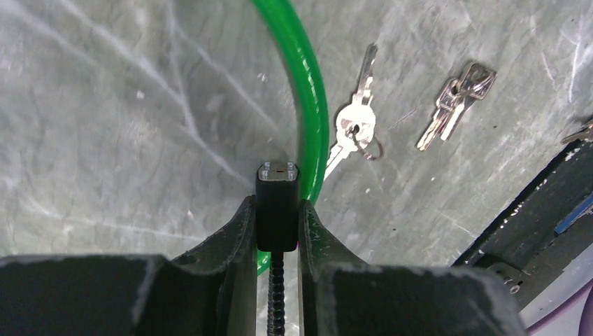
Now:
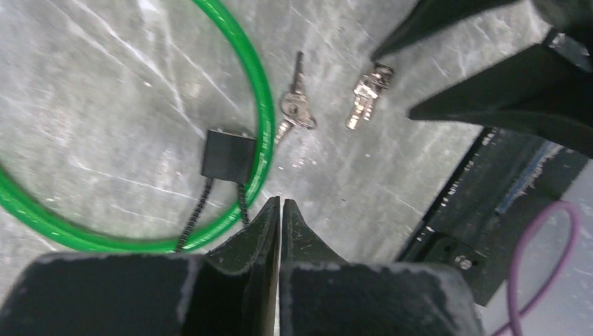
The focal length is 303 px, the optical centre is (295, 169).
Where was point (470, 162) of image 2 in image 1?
[545, 181]
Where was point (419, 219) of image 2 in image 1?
[472, 242]
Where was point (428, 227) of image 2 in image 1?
[479, 251]
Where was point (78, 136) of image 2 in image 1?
[35, 173]
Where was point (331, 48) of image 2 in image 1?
[417, 40]
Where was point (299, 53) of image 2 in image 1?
[371, 47]
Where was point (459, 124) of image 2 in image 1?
[547, 137]
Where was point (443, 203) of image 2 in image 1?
[502, 225]
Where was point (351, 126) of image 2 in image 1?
[421, 145]
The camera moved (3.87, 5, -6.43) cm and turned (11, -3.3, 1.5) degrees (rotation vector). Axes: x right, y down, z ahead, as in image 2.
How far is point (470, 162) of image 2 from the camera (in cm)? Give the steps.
Match in image 1: (545, 181)
Lens distortion: small
With the camera's turn undone = (545, 181) rotated by (-11, 3.3, -1.5) degrees = (584, 235)
Shift in x = 584 - 470 = 114 px
Pixels from centre = 584 - 295 = 289 px
Depth = (focal length * move right - pixels from centre * move ahead) / shift = (303 * 3.87 - 289 * (-6.43)) / 114 = (1172.61 - (-1858.27)) / 114 = 3030.88 / 114 = 26.6 cm
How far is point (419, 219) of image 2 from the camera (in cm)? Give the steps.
Match in image 1: (472, 242)
Lens distortion: small
With the camera's turn undone = (472, 242) rotated by (-11, 3.3, -1.5) degrees = (513, 306)
Shift in x = 513 - 419 = 94 px
Pixels from centre = 513 - 295 = 218 px
Depth = (focal length * move right - pixels from centre * move ahead) / shift = (303 * 3.87 - 218 * (-6.43)) / 94 = (1172.61 - (-1401.74)) / 94 = 2574.35 / 94 = 27.4 cm
